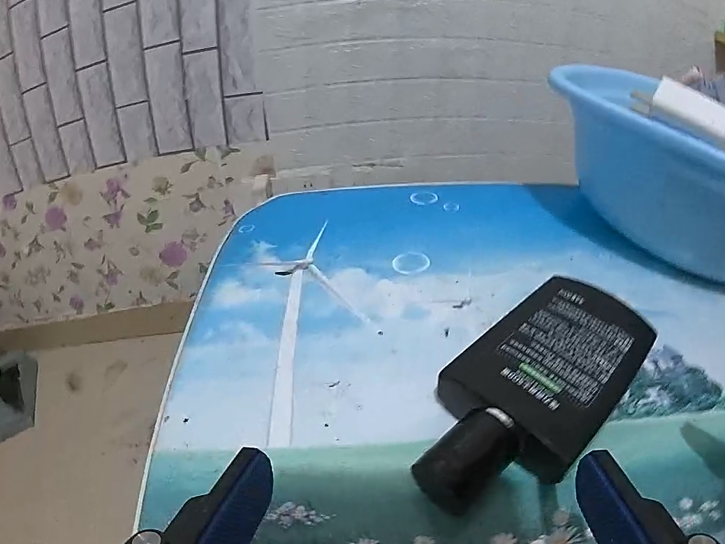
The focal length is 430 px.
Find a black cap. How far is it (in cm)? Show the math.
Location: (479, 447)
Edge pixels: (429, 497), (509, 417)
Apparent size = sqrt((509 - 429)^2 + (497 - 417)^2) = 113 px
Physical size: about 3.6 cm
Distance = focal length * physical size / apparent size = 430 * 3.6 / 113 = 13.7 cm
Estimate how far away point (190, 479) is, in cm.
14.0
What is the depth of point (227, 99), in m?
0.593
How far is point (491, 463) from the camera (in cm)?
13.2
